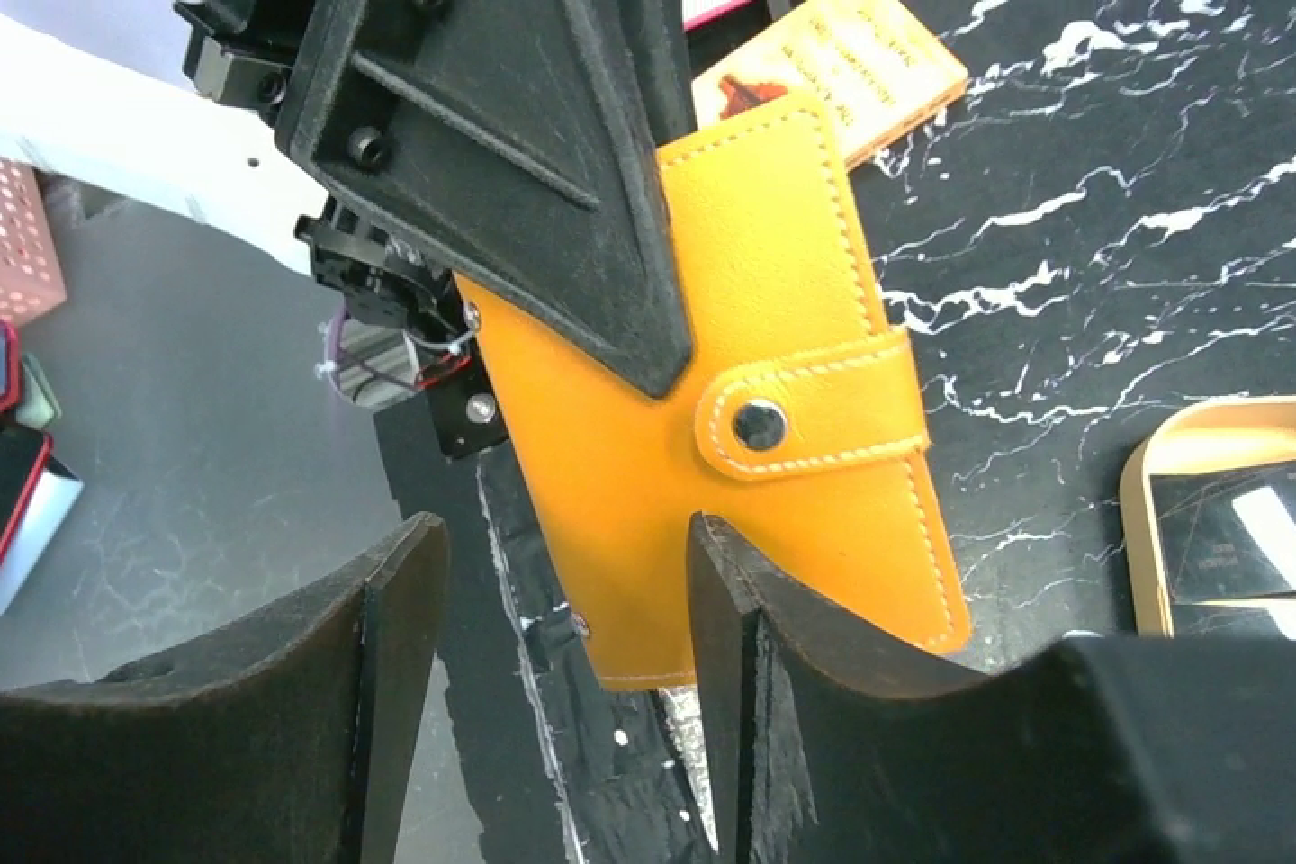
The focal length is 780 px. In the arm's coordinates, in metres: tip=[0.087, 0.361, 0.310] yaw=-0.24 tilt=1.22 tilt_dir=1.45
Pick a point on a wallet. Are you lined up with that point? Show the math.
Wallet: pixel (636, 459)
Where the gripper would land if it went straight down: (589, 548)
Gap right in the image ≈ 0.013 m
Gap up in the image ≈ 0.015 m
Image right, in the arm's axes = (cos(yaw), sin(yaw)) = (cos(-0.24), sin(-0.24)) = (0.971, -0.238)
Image up, in the arm's axes = (-sin(yaw), cos(yaw)) = (0.238, 0.971)
Move = gap right × image right + gap up × image up = 0.013 × (0.971, -0.238) + 0.015 × (0.238, 0.971) = (0.016, 0.011) m
New position = tip + move = (0.087, 0.361) + (0.016, 0.011) = (0.103, 0.372) m
Length of the move = √(0.016² + 0.011²) = 0.019 m
Lined up (within 0.02 m)? 0.019 < 0.02, so yes
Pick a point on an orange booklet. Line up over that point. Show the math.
Orange booklet: pixel (846, 49)
Where the gripper would land if it went straight down: (589, 548)
Gap right in the image ≈ 0.085 m
Gap up in the image ≈ 0.343 m
Image right, in the arm's axes = (cos(yaw), sin(yaw)) = (cos(-0.24), sin(-0.24)) = (0.971, -0.238)
Image up, in the arm's axes = (-sin(yaw), cos(yaw)) = (0.238, 0.971)
Move = gap right × image right + gap up × image up = 0.085 × (0.971, -0.238) + 0.343 × (0.238, 0.971) = (0.164, 0.313) m
New position = tip + move = (0.087, 0.361) + (0.164, 0.313) = (0.251, 0.674) m
Length of the move = √(0.164² + 0.313²) = 0.353 m
Lined up to begin with (within 0.02 m)? 0.353 ≥ 0.02, so no
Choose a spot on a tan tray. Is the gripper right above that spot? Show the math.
Tan tray: pixel (1228, 432)
Where the gripper would land if it went straight down: (589, 548)
Gap right in the image ≈ 0.226 m
Gap up in the image ≈ 0.084 m
Image right, in the arm's axes = (cos(yaw), sin(yaw)) = (cos(-0.24), sin(-0.24)) = (0.971, -0.238)
Image up, in the arm's axes = (-sin(yaw), cos(yaw)) = (0.238, 0.971)
Move = gap right × image right + gap up × image up = 0.226 × (0.971, -0.238) + 0.084 × (0.238, 0.971) = (0.239, 0.028) m
New position = tip + move = (0.087, 0.361) + (0.239, 0.028) = (0.326, 0.389) m
Length of the move = √(0.239² + 0.028²) = 0.241 m
Lined up (within 0.02 m)? 0.241 ≥ 0.02, so no
